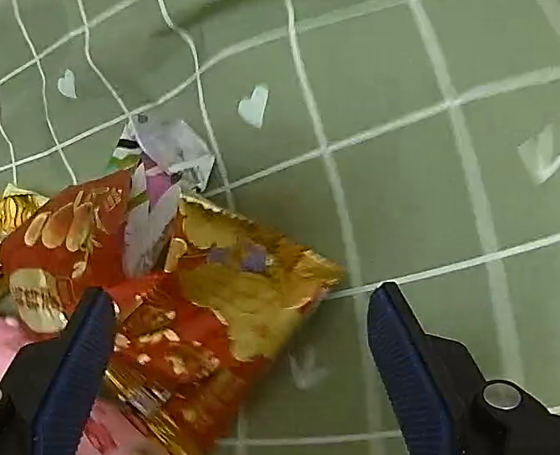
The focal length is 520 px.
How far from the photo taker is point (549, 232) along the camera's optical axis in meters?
0.138

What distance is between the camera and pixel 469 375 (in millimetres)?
87

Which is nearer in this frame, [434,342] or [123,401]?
[434,342]

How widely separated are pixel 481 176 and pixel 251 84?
0.091 m

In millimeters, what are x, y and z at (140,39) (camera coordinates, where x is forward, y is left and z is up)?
(200, 58, 78)

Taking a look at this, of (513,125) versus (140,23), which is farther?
(140,23)

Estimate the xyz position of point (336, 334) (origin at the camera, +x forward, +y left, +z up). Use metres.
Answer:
(0.171, -0.019, -0.036)

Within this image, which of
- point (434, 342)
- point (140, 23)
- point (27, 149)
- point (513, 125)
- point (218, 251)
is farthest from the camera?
point (27, 149)

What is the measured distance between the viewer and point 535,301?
0.453ft

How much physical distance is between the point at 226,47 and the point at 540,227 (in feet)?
0.436

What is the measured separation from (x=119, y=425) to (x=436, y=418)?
11.7cm

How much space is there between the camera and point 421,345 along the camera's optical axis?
94 millimetres

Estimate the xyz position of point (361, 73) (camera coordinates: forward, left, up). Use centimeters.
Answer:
(16.9, -2.8, 5.2)

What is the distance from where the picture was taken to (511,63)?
0.486ft

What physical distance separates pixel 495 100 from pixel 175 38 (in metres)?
0.126

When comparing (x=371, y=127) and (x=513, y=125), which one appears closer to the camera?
(x=513, y=125)

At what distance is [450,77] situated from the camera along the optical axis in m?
0.155

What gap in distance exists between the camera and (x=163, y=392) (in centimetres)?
16.5

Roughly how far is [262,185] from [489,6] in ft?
0.345

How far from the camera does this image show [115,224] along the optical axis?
17.3 cm

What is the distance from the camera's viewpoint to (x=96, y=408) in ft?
0.528

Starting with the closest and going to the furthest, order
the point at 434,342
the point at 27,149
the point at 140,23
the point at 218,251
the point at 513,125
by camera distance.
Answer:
1. the point at 434,342
2. the point at 513,125
3. the point at 218,251
4. the point at 140,23
5. the point at 27,149

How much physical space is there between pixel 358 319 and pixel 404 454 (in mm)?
48
